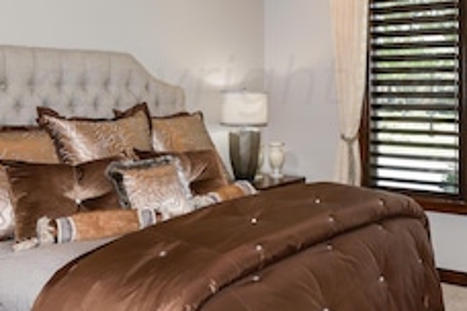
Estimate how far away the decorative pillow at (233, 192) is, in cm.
337.8
